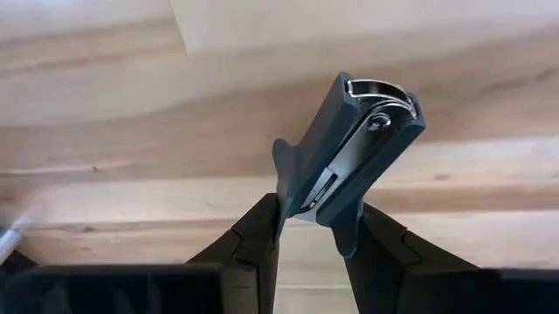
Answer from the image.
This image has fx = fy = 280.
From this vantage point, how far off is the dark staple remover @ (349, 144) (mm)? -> around 70 mm
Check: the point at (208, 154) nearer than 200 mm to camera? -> yes
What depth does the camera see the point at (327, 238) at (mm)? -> around 160 mm
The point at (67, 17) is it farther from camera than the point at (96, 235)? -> no
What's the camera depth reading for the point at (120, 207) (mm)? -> around 152 mm
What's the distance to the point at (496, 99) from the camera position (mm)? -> around 92 mm
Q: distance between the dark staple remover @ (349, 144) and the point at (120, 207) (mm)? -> around 136 mm
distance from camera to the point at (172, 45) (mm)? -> around 87 mm
